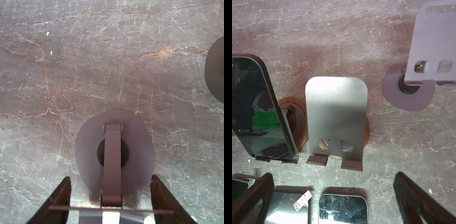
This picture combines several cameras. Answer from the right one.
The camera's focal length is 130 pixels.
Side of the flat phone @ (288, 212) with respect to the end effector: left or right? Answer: left
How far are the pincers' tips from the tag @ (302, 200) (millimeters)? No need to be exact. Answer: 130 millimetres
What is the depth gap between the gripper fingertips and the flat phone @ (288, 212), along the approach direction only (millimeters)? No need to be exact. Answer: 42 millimetres
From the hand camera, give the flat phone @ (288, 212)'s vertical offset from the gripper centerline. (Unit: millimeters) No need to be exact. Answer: down 128 millimetres
